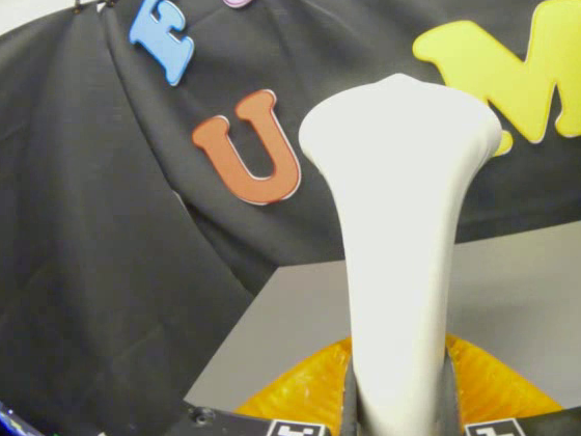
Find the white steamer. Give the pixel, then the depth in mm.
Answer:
(400,240), 117 mm

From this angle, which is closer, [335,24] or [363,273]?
[363,273]

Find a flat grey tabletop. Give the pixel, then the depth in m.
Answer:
(572, 314), 0.210 m

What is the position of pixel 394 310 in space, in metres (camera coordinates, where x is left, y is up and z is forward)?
(-0.035, -0.038, 0.111)

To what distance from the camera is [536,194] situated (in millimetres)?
535

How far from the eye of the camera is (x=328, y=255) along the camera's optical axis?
875 millimetres

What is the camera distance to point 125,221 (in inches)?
32.05

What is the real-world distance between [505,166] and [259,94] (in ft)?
1.823

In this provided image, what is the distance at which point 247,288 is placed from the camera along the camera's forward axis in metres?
1.075

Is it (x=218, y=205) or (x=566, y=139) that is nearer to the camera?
(x=566, y=139)

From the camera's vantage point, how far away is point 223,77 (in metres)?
0.718

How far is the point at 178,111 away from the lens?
825mm

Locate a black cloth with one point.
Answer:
(74, 240)

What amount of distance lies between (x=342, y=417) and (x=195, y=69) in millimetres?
852

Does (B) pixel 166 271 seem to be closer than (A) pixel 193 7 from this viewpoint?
No

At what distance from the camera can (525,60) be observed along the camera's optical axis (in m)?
0.412

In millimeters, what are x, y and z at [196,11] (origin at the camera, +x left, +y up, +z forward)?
(289, 551, 648)

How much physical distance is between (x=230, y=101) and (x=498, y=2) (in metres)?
0.618

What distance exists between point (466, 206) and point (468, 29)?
0.415 meters

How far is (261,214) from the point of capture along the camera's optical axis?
35.39 inches
